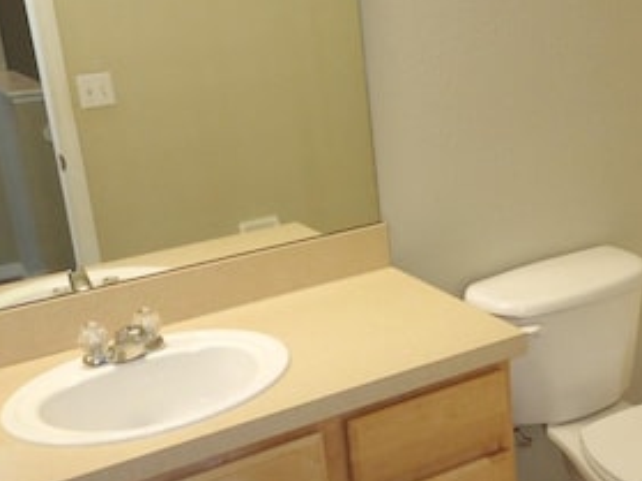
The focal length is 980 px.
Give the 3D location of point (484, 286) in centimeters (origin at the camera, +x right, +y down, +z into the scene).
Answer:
(38, 11, 225)

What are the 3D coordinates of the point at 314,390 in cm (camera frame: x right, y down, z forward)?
(-1, 24, 160)

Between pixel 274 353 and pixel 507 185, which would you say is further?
pixel 507 185

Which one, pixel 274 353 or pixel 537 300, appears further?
pixel 537 300

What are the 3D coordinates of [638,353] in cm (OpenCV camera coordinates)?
(87, 31, 261)

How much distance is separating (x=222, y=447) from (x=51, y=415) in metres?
0.36

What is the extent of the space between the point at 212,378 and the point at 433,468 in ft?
1.43

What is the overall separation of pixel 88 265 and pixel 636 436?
123 centimetres

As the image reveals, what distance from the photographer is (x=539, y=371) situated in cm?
223

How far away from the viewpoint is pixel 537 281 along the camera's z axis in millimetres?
2249

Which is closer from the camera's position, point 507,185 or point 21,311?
point 21,311

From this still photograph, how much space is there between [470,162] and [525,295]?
0.34 meters

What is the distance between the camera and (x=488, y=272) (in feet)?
7.71

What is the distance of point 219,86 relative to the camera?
1980 millimetres

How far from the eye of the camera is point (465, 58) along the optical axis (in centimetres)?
220

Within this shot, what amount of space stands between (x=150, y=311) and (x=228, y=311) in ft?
0.61

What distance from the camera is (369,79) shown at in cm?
211

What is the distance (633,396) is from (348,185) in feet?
3.60

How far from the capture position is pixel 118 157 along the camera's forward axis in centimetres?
192

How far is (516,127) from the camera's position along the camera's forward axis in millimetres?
2294

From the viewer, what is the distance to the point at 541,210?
7.80ft
